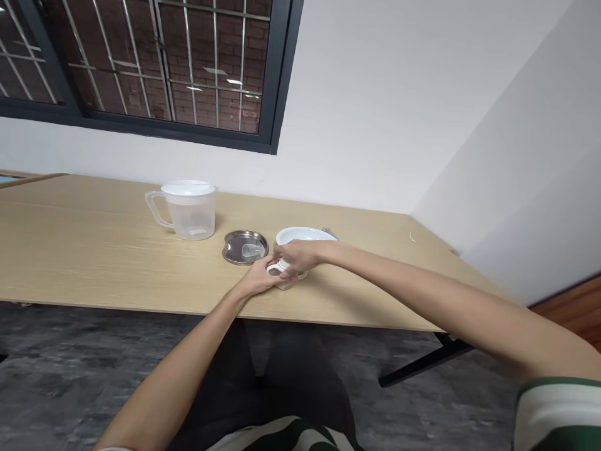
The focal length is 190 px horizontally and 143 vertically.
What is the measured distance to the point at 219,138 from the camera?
0.867 meters

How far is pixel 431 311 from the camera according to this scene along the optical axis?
23.9cm

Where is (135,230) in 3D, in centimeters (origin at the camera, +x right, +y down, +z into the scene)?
(-54.1, 2.0, 59.4)

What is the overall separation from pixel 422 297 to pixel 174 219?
616 mm

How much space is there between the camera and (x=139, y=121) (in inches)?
31.66

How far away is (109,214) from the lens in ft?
2.149

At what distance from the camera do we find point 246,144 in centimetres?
88.4

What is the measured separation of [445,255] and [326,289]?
1.975 ft

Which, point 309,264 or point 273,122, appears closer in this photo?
point 309,264

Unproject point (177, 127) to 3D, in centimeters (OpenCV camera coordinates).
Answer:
(-55.3, -57.9, 82.5)

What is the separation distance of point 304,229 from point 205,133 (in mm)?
760

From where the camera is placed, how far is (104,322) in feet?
2.943

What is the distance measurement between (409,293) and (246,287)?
289 millimetres

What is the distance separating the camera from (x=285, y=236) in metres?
0.606

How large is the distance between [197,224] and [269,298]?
0.371m

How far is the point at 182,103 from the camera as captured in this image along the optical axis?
154.1cm

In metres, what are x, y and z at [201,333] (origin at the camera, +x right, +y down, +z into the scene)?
(-0.162, 0.235, 0.307)

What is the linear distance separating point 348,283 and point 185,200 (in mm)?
528

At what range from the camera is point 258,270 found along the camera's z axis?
0.423m
